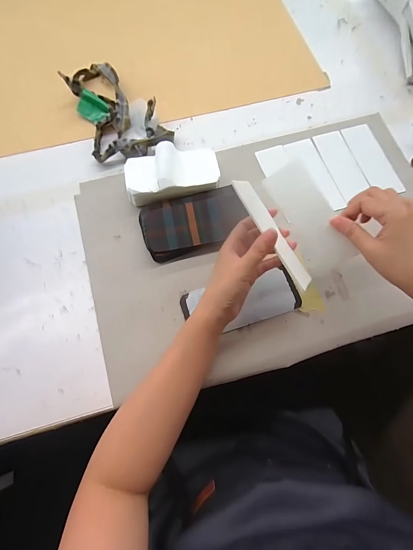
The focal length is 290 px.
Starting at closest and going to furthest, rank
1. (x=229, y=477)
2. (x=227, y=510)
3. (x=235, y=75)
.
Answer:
(x=227, y=510) < (x=229, y=477) < (x=235, y=75)

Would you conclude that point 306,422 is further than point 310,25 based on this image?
No

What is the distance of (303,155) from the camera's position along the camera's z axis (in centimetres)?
50.4

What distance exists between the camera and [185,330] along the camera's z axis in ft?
1.110

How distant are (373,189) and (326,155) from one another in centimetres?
18.5

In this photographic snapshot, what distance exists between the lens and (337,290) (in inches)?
16.65

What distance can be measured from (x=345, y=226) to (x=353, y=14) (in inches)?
23.31

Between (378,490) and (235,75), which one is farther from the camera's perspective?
(378,490)

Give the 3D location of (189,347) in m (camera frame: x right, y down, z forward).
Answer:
(-0.019, 0.084, 0.336)

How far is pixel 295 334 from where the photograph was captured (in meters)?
0.399

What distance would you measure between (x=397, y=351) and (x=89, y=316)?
0.679 meters

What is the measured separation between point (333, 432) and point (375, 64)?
2.313 ft

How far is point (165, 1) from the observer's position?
0.691 metres

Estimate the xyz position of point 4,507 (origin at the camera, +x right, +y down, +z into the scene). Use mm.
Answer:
(-578, 664, 827)

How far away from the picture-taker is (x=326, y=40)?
60.1cm

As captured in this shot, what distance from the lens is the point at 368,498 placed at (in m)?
0.315

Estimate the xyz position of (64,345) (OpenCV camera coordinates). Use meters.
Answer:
(-0.196, 0.097, 0.398)

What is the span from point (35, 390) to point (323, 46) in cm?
80.6

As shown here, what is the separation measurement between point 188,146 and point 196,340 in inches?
13.94

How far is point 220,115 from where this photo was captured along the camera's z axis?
0.545 meters

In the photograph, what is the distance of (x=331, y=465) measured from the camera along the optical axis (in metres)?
0.428

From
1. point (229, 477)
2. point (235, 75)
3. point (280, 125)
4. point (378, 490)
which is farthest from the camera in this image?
point (378, 490)
